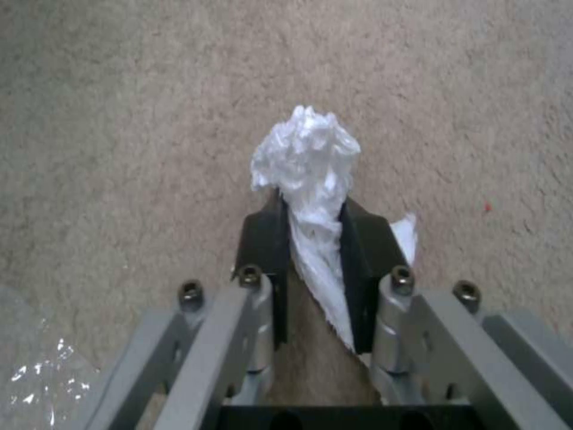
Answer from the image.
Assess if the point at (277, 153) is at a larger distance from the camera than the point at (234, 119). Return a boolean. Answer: False
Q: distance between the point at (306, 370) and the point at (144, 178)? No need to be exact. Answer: Roughly 11 cm
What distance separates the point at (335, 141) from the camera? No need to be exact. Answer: Roughly 12 cm
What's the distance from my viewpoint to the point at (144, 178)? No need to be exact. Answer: Roughly 15 cm
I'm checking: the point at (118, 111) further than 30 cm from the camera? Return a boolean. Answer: False
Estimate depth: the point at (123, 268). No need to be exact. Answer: Roughly 14 cm
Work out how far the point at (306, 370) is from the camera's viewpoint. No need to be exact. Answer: Roughly 14 cm
